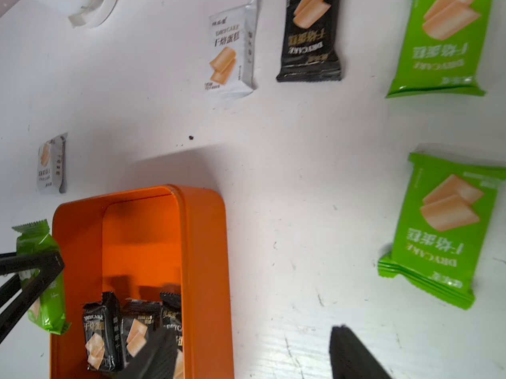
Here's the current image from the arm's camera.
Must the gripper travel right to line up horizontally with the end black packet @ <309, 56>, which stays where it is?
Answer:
Yes.
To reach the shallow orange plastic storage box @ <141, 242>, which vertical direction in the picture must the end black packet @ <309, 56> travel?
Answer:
down
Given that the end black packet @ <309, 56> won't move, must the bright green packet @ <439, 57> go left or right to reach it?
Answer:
left
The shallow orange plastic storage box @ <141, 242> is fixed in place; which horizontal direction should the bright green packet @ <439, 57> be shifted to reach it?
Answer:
left
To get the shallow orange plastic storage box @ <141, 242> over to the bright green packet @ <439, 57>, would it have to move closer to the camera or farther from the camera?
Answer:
closer
